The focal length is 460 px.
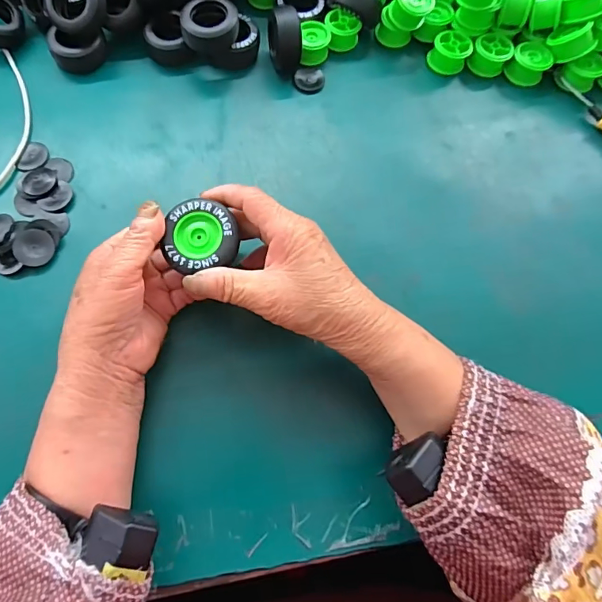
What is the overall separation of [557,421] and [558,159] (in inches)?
10.26

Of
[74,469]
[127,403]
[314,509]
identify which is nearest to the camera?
[74,469]

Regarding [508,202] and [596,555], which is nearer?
[596,555]

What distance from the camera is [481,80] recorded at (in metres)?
0.440

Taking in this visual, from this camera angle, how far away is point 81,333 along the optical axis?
0.241 m

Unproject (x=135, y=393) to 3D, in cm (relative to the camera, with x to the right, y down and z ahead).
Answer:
(-10.2, 5.6, 27.1)

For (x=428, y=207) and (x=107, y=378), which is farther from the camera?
(x=428, y=207)

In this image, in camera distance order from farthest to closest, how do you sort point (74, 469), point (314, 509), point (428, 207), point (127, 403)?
point (428, 207), point (314, 509), point (127, 403), point (74, 469)

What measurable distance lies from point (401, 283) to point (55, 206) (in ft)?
0.898

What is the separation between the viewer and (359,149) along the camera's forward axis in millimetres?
393

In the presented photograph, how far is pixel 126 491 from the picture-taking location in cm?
25.7

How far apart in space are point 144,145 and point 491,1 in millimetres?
325

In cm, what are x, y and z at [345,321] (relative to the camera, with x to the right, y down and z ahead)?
(2.3, 1.0, 26.6)

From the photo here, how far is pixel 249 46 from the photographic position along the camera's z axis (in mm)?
394

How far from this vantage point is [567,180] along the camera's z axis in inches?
16.23

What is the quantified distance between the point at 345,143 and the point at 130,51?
21.7cm

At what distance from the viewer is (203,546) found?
28.1 centimetres

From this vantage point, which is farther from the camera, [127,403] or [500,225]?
[500,225]

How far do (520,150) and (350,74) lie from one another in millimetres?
161

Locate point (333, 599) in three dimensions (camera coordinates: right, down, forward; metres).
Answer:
(0.026, 0.282, 0.466)

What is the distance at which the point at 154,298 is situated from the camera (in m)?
0.298

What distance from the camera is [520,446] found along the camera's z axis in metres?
0.251

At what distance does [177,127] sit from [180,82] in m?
0.055
